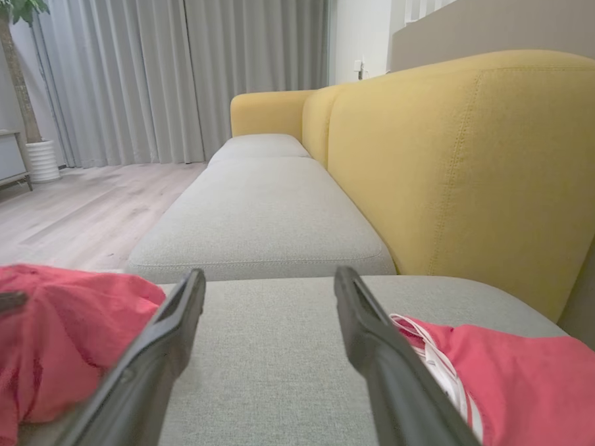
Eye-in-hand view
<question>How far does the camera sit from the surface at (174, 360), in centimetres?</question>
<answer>8</answer>
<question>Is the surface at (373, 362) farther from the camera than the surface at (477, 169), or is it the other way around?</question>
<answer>surface at (477, 169)</answer>
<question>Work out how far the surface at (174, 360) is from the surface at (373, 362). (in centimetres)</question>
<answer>5</answer>
